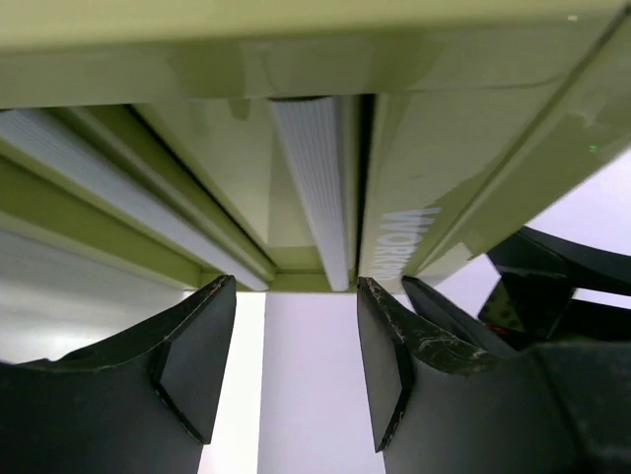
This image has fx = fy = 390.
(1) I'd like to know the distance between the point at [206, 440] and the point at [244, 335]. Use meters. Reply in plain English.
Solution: Taking depth into account, the point at [206, 440] and the point at [244, 335] are 0.412 m apart.
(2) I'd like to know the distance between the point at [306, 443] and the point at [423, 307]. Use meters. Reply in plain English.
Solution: Taking depth into account, the point at [306, 443] and the point at [423, 307] are 0.493 m apart.
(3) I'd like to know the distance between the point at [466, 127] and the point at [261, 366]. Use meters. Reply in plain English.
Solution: Taking depth into account, the point at [466, 127] and the point at [261, 366] are 0.603 m apart.
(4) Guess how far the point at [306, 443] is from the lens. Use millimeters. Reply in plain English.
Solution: Measured from the camera, the point at [306, 443] is 618 mm away.
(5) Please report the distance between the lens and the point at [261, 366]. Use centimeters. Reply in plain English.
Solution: The estimated depth of the point at [261, 366] from the camera is 62.4 cm.
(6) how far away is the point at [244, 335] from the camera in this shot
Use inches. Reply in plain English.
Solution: In camera coordinates, the point at [244, 335] has a depth of 20.2 in.
